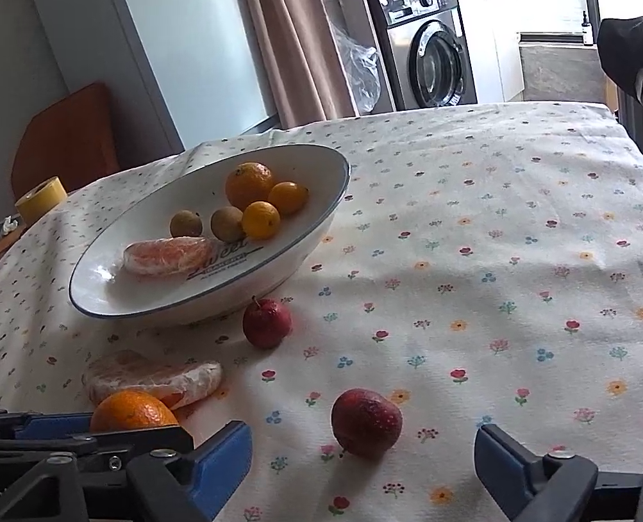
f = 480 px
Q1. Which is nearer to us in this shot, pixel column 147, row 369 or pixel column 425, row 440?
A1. pixel column 425, row 440

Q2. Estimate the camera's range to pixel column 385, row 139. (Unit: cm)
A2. 43.5

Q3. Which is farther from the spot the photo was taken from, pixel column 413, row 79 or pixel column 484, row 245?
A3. pixel column 413, row 79

